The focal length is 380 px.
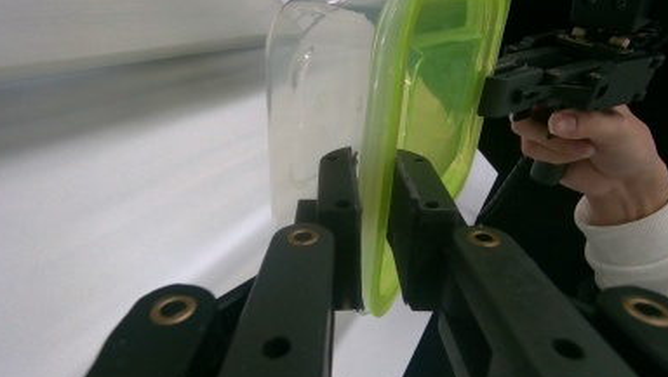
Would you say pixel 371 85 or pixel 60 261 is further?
pixel 60 261

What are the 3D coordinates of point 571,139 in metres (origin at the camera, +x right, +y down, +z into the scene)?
(0.171, -0.035, 0.264)

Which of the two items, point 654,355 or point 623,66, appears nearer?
point 654,355

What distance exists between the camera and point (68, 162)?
210 mm

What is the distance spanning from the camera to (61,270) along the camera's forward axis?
0.183 m

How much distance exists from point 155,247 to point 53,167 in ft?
0.219

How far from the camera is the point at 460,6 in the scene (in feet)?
0.565

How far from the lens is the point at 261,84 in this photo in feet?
1.135

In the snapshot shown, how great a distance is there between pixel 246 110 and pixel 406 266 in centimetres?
25.8

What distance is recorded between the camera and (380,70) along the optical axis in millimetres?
97

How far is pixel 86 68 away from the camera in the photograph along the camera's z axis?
242 millimetres

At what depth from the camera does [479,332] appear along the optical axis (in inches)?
2.60

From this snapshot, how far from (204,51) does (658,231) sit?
399 millimetres

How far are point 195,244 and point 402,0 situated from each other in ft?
0.615

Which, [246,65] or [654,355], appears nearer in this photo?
[654,355]

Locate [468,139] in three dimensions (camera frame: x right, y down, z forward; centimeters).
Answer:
(7.9, -2.9, 21.9)

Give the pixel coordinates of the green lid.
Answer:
(430,79)

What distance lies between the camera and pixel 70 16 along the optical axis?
0.799 feet
